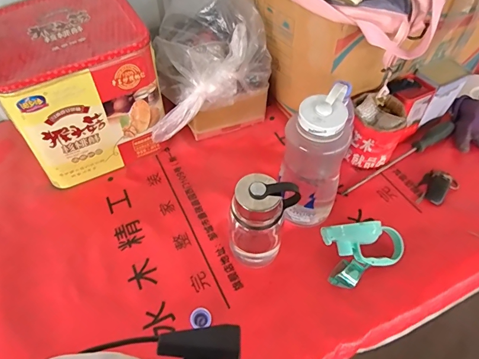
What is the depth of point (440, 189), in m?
0.665
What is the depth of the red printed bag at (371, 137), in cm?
70.3
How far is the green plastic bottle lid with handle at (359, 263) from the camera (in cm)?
57.1
